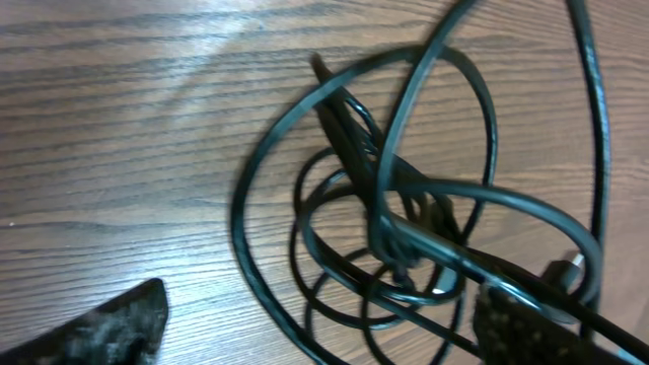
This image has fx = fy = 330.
camera range to point <251, 143> - 20.7 cm
depth at point <270, 113> - 20.7 cm
camera range to point <569, 209> - 41.1 cm
which farther point <287, 251> vs point <89, 242> - point <287, 251>
nearest to cam (point <557, 187>|point <261, 166>) - point <261, 166>
point-to-point distance point <89, 242>–point <251, 143> - 10.7 cm
